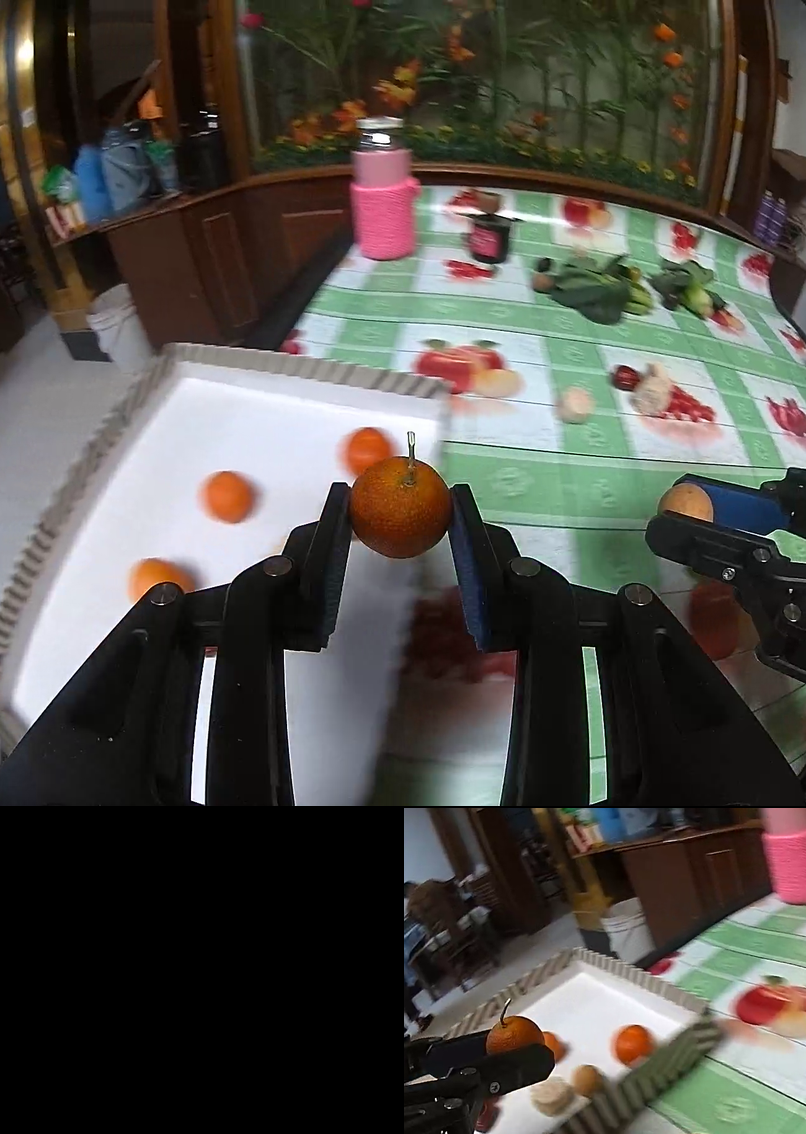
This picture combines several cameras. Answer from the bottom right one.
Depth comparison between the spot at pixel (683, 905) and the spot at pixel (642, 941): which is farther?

the spot at pixel (642, 941)

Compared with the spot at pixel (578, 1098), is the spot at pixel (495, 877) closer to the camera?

no

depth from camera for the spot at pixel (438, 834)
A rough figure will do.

14 feet

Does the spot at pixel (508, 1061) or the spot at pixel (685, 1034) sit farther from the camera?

the spot at pixel (685, 1034)

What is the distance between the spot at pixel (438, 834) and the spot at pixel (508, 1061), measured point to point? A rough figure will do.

17 feet

